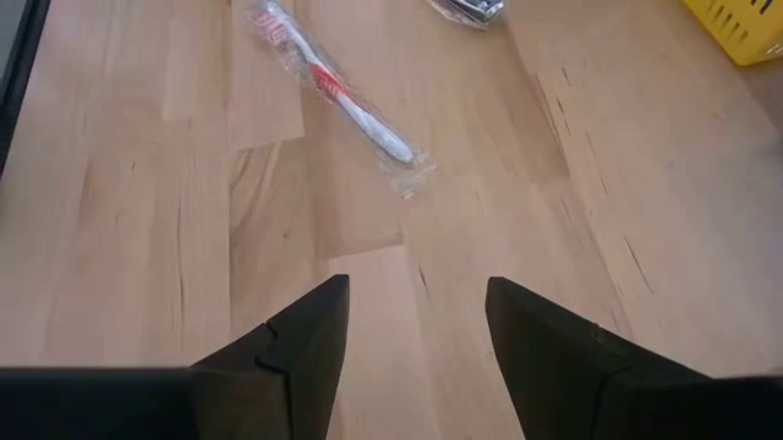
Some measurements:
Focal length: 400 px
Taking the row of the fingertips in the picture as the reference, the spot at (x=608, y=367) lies below it.
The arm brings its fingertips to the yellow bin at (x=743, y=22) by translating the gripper 177 millimeters to the right, 82 millimeters up and 137 millimeters forward.
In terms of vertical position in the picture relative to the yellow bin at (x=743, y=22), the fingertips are further down.
